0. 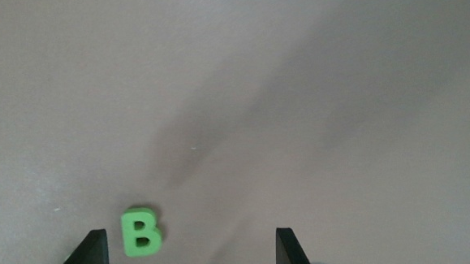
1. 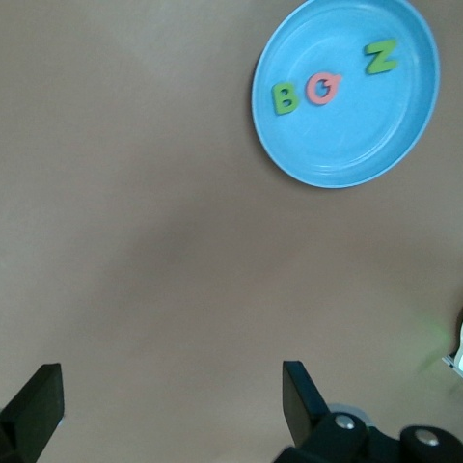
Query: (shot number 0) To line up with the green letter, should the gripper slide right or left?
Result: Left
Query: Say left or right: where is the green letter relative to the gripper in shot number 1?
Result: Right
